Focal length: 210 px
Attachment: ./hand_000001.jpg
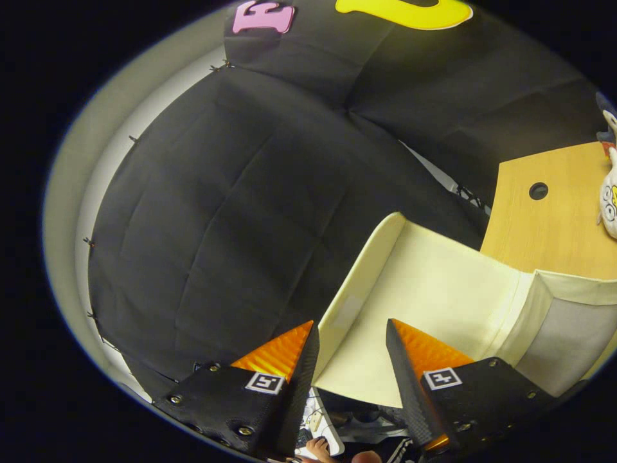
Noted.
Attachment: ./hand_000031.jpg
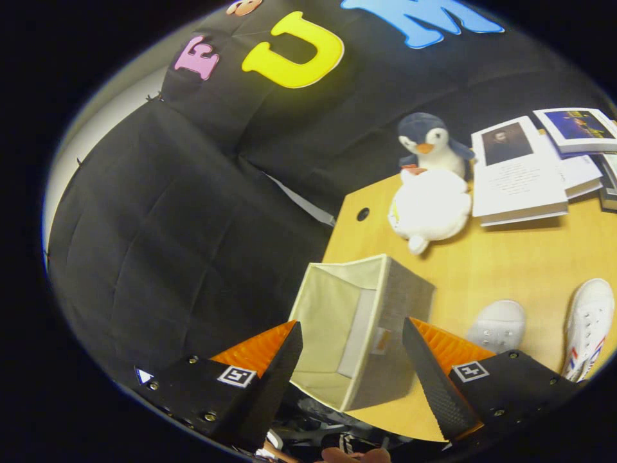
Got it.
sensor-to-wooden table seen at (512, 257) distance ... 21.6 cm
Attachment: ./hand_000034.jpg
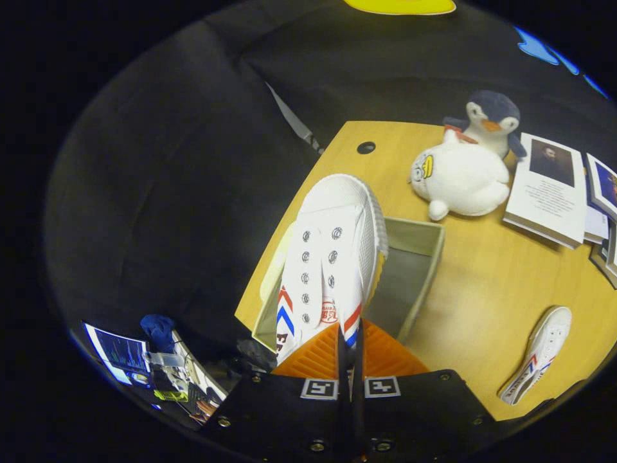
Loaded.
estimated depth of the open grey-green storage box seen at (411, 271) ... 35.3 cm
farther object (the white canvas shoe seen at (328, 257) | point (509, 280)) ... point (509, 280)
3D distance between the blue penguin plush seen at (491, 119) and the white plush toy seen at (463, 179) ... 14.7 cm
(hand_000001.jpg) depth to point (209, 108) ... 82.5 cm
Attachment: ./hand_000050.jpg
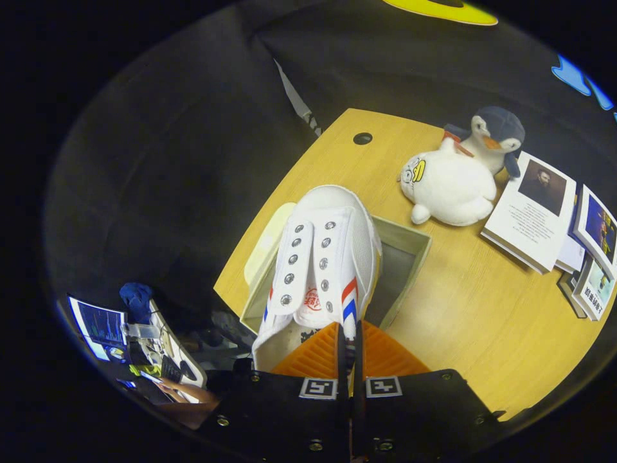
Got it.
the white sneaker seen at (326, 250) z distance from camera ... 15.1 cm
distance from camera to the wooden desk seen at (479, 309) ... 27.6 cm
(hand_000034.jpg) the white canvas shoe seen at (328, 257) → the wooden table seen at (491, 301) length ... 33.4 cm
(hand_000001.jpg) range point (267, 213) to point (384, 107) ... 64.7 cm
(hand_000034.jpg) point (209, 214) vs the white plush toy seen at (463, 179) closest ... the white plush toy seen at (463, 179)
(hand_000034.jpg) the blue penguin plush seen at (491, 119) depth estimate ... 20.0 cm
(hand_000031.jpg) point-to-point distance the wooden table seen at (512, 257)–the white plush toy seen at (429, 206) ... 18.4 cm
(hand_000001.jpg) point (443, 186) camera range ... 74.6 cm
